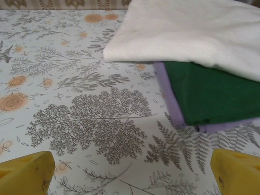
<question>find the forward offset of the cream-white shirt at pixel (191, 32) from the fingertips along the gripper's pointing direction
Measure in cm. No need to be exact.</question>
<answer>16 centimetres ahead.</answer>
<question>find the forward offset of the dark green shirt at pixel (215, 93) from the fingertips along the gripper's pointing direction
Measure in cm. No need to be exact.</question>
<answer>11 centimetres ahead.</answer>
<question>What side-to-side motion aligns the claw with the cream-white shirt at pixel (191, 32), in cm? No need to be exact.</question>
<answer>I'd say 8 centimetres right.</answer>
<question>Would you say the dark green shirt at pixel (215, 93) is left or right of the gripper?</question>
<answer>Hmm, right.</answer>
